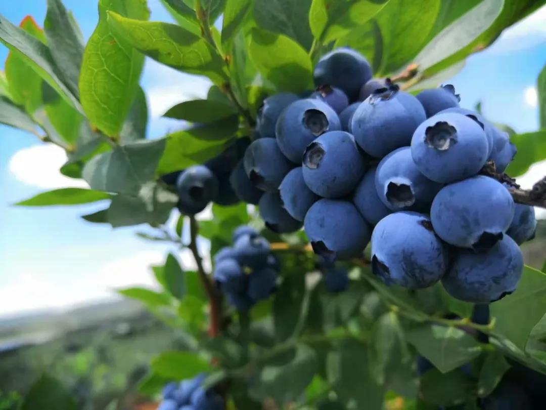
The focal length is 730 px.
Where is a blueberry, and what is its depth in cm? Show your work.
Location: (472, 212)
Opposite edges: (432, 221), (513, 204)
Apparent size = √((513 − 432)² + (221 − 204)²) = 83 px
Physical size ≈ 1.7 cm
Distance = focal length × physical size ÷ apparent size = 730 × 1.7 ÷ 83 = 15.0 cm
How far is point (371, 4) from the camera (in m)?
0.192
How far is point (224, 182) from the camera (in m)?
0.239
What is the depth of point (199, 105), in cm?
20.6
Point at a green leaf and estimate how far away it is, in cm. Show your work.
Location: (170, 46)
Opposite edges: (108, 18), (225, 72)
Apparent size = √((225 − 108)² + (72 − 18)²) = 129 px
Physical size ≈ 3.3 cm
Distance = focal length × physical size ÷ apparent size = 730 × 3.3 ÷ 129 = 18.7 cm
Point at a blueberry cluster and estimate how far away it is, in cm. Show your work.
Location: (389, 181)
Opposite edges: (260, 111), (520, 253)
Apparent size = √((520 − 260)² + (253 − 111)²) = 296 px
Physical size ≈ 6.8 cm
Distance = focal length × physical size ÷ apparent size = 730 × 6.8 ÷ 296 = 16.8 cm
